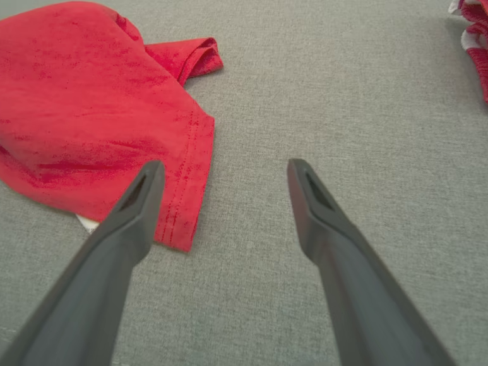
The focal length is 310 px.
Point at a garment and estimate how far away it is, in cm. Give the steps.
Location: (38, 95)
Edge pixels: (15, 189), (52, 5)
Apparent size = sqrt((52 - 15)**2 + (189 - 5)**2) = 188 px
Physical size ~ 14.5 cm
Depth = focal length * physical size / apparent size = 310 * 14.5 / 188 = 23.9 cm
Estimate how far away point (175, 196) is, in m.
0.187
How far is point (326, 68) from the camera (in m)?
0.272
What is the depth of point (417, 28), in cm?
30.4
